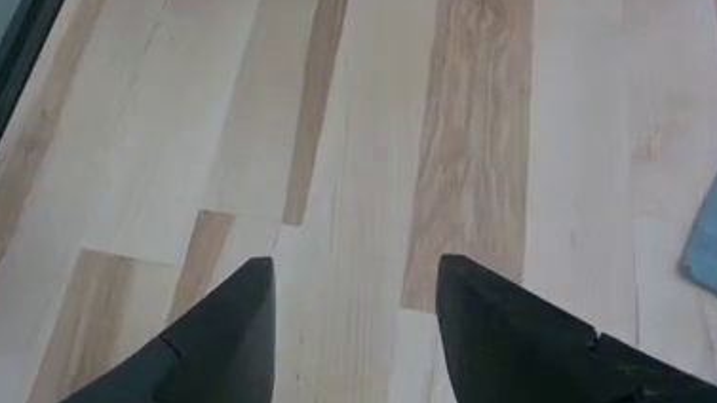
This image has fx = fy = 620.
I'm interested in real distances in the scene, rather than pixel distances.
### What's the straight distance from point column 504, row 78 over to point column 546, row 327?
~0.227 m.

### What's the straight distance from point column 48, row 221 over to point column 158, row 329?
~0.069 m.

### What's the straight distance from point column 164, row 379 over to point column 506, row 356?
~0.042 m.

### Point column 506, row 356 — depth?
~0.080 m.

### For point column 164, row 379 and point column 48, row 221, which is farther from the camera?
Point column 48, row 221.

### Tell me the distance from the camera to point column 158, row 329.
~0.233 m.

